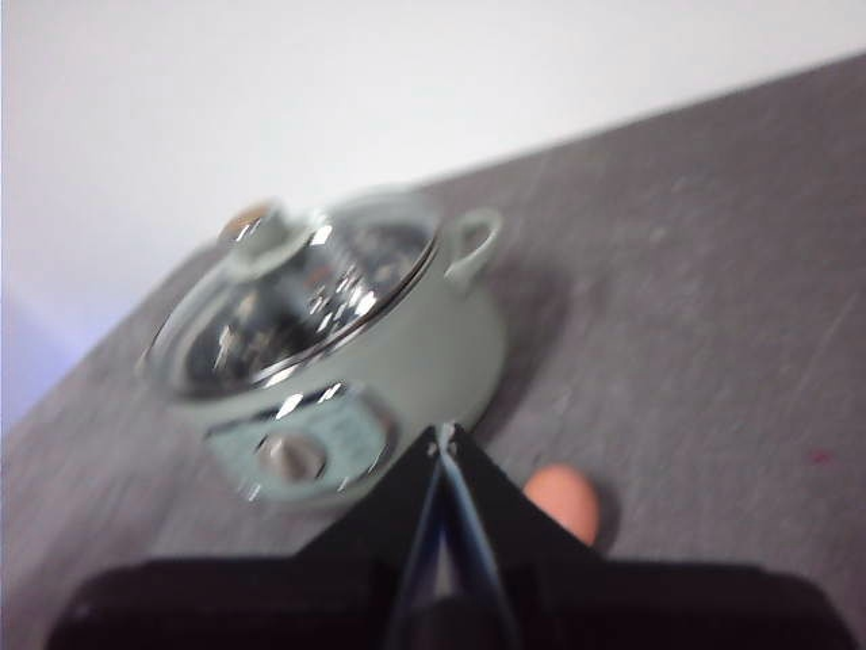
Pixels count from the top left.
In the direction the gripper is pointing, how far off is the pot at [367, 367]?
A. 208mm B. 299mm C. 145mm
A
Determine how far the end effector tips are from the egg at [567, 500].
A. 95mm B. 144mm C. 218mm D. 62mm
C
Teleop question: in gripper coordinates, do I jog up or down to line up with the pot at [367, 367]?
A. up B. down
B
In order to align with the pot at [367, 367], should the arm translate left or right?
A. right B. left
B
